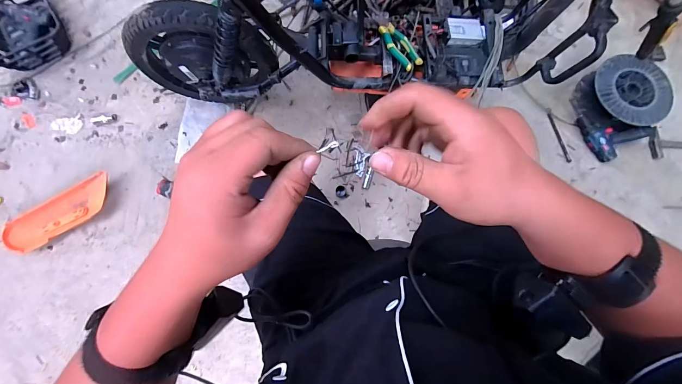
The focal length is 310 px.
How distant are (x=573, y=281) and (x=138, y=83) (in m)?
1.368

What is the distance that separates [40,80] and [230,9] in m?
1.047

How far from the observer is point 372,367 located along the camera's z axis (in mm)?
251

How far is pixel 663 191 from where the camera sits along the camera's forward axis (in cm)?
129.9

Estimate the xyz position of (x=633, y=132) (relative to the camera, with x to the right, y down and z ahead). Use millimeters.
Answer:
(1130, -230, 1208)

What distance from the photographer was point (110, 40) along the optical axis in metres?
1.200

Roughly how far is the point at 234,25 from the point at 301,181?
57.0 cm

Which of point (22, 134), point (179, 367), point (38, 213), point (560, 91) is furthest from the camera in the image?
point (560, 91)

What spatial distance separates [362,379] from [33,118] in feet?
4.775

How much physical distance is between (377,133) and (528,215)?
0.124 m

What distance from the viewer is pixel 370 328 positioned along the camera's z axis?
297 millimetres

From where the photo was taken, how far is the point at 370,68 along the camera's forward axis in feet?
3.117

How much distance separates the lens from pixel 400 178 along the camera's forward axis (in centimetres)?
21.5

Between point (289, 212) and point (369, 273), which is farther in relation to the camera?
point (369, 273)

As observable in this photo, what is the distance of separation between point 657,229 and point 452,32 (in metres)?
1.158

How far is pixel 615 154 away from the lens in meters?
1.204

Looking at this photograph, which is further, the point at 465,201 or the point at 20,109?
the point at 20,109

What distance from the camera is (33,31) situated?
1142 mm

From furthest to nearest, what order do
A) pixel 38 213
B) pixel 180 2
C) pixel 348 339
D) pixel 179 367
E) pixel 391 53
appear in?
pixel 38 213
pixel 391 53
pixel 180 2
pixel 348 339
pixel 179 367

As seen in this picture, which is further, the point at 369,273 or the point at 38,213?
the point at 38,213

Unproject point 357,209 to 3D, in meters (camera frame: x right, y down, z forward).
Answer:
(0.057, 0.061, 1.078)

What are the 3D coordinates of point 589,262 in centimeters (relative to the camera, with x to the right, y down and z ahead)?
(18.4, 5.2, 23.1)

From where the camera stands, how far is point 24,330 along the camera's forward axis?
1003 millimetres
